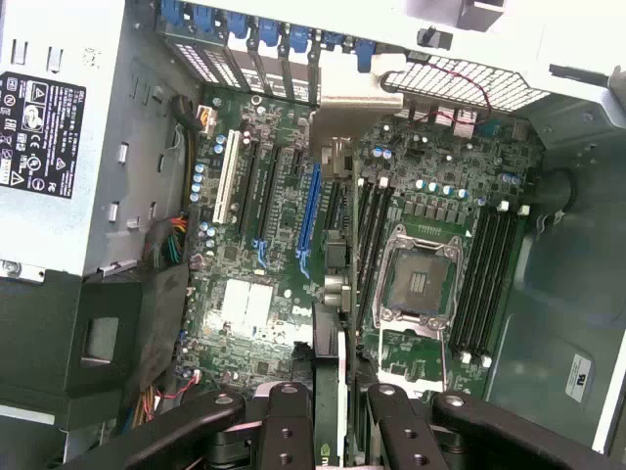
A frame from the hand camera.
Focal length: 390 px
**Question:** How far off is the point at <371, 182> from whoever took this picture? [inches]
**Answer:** 14.3in

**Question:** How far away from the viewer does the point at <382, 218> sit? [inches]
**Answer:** 14.4in

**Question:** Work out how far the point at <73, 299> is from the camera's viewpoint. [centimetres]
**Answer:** 22.3cm

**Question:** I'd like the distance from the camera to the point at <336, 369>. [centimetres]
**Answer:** 12.8cm

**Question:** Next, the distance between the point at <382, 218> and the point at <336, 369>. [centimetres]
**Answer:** 25.2cm

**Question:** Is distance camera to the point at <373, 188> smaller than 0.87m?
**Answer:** Yes

